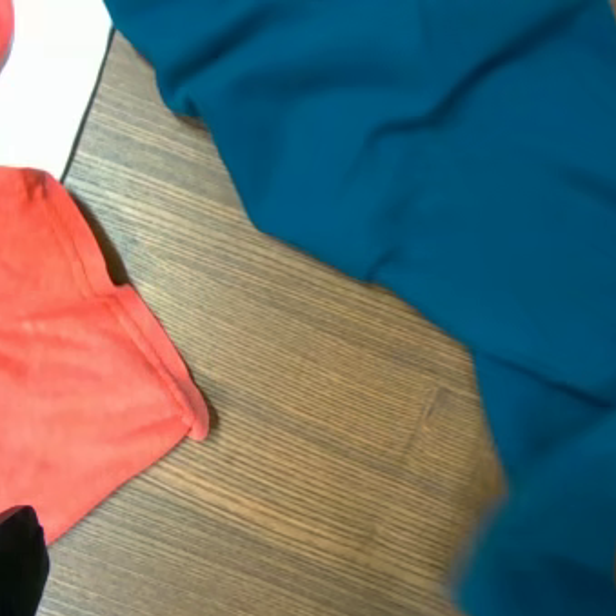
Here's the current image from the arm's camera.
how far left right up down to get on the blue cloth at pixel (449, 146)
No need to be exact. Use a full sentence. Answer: To center the blue cloth on the tool axis, the gripper moves 6 centimetres right and 2 centimetres up.
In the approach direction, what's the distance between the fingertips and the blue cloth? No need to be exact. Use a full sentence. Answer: Counting only the direction the gripper points, the blue cloth is ahead of the jaw tips by 24 centimetres.
